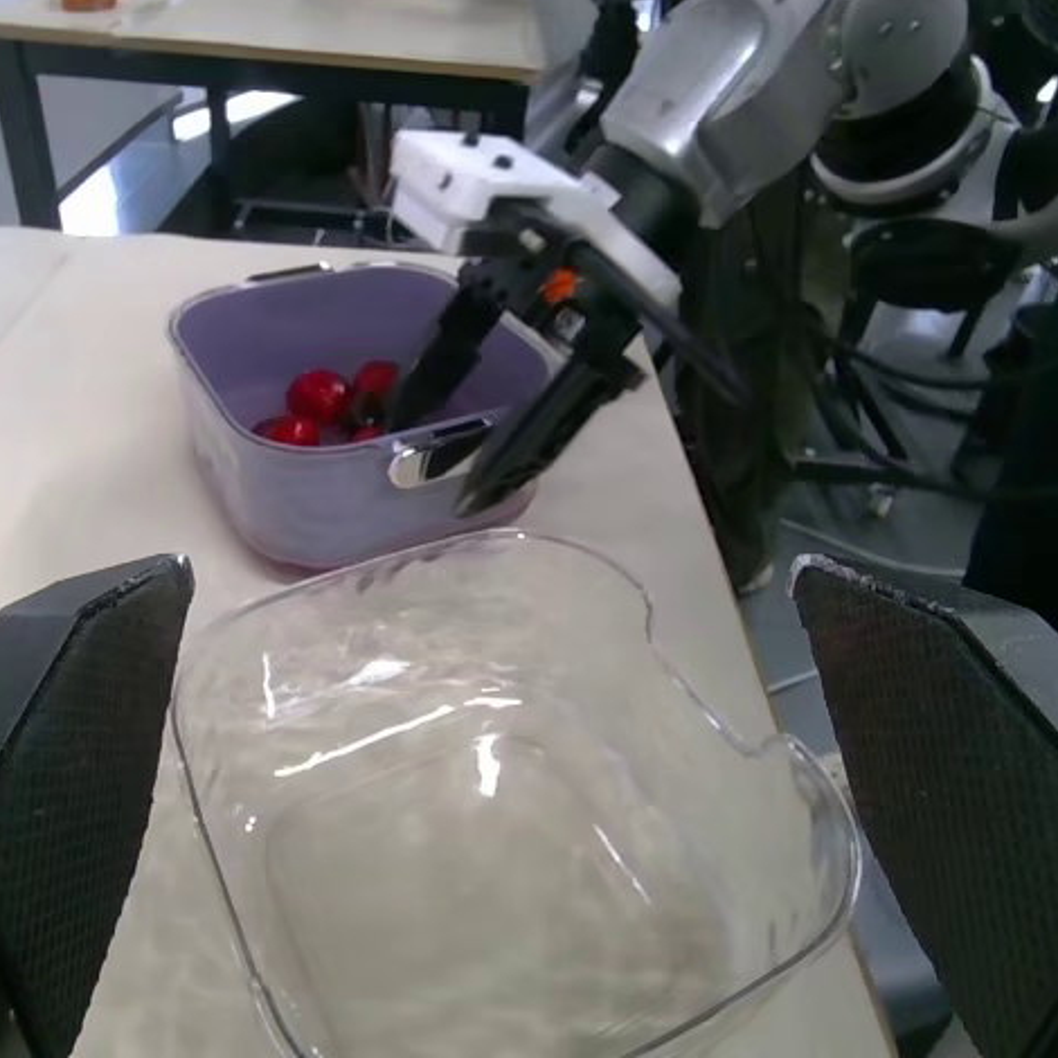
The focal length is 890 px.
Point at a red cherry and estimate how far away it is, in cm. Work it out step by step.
Pixel: (316, 395)
Endpoints: (292, 384), (349, 406)
Apparent size = sqrt((349 - 292)^2 + (406 - 384)^2) = 61 px
Physical size: about 2.9 cm
Distance = focal length * physical size / apparent size = 890 * 2.9 / 61 = 42.3 cm
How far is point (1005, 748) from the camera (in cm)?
6.6
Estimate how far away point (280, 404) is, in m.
0.447
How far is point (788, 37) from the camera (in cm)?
27.6
